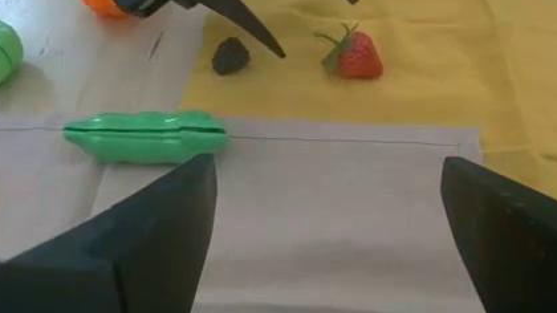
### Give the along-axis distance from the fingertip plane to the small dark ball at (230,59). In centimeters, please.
Approx. 20.0 centimeters.

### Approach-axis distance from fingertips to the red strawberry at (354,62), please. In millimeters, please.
Approx. 188 millimeters.

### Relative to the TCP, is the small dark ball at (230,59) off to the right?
Nope.

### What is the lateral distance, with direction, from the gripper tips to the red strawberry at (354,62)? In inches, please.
Right 1.4 inches.

